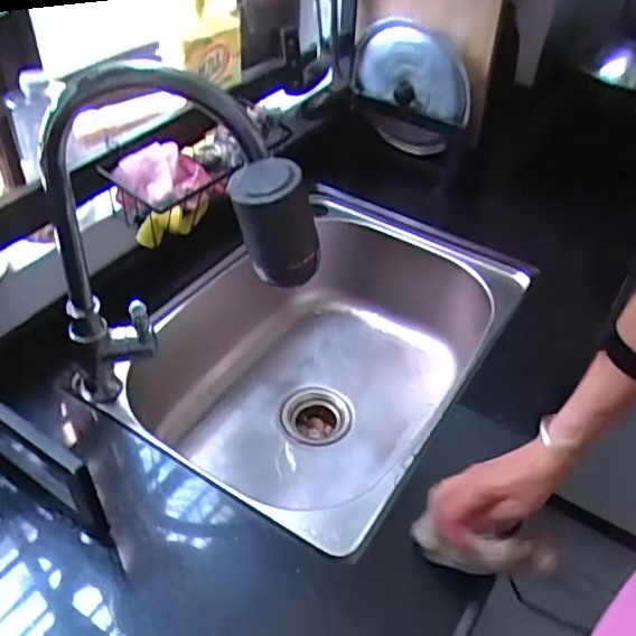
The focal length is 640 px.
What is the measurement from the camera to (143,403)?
94.7 centimetres

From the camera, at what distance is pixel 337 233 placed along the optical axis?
1.080m

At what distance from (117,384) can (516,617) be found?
2.423 ft

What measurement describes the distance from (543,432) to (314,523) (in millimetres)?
256

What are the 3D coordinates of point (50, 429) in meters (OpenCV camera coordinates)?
(-0.309, 0.129, 0.743)

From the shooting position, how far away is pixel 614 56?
1160 millimetres

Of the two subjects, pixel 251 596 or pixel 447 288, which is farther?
pixel 447 288

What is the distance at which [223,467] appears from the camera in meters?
0.926

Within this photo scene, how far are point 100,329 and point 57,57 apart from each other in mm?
881

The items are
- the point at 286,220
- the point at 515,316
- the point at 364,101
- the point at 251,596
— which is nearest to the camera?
the point at 286,220

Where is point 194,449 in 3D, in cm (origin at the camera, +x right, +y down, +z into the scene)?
(-17.8, 18.9, 92.5)

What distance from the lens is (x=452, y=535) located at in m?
0.602

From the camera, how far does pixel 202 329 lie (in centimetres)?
95.9

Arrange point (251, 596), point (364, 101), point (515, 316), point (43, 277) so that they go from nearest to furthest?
1. point (251, 596)
2. point (43, 277)
3. point (515, 316)
4. point (364, 101)

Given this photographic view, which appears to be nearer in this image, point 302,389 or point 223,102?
point 223,102

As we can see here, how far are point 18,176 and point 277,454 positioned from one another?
20.32 inches

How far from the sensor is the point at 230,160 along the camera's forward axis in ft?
2.662

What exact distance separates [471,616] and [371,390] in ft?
1.643

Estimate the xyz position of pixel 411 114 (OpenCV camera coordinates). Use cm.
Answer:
(15.7, -34.1, 107.7)

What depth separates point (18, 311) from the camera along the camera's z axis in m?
0.794

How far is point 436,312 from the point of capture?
117.1 centimetres

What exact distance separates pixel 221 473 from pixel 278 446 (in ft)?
0.322

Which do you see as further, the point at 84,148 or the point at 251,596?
the point at 84,148
